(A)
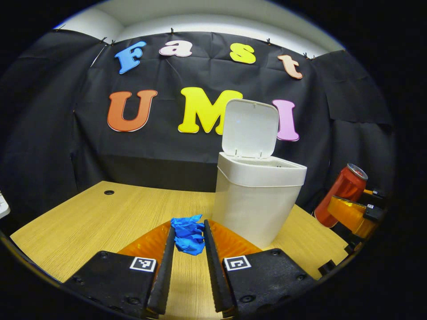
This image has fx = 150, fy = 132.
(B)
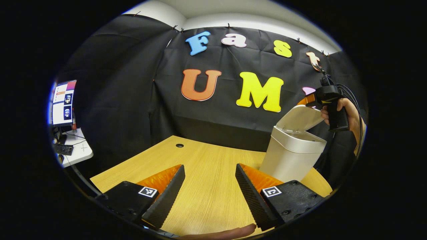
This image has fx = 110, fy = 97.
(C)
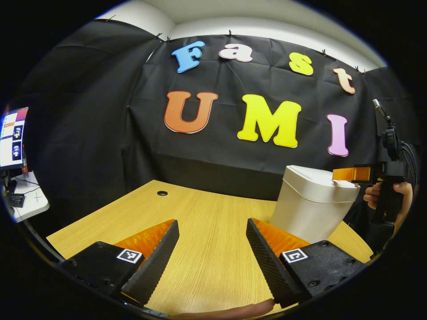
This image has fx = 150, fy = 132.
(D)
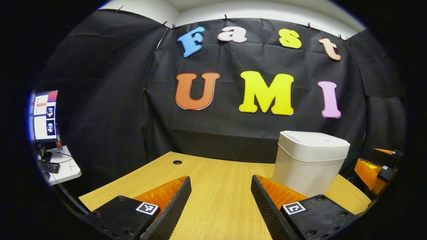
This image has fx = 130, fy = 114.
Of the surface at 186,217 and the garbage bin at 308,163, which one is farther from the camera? surface at 186,217
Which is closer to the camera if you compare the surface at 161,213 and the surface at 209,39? surface at 161,213
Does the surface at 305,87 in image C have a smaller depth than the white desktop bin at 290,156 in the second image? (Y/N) N
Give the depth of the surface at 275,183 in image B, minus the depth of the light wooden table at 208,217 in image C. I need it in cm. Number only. -42.0
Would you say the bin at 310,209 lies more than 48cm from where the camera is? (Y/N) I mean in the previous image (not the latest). N
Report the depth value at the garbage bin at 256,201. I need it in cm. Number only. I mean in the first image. 25.5
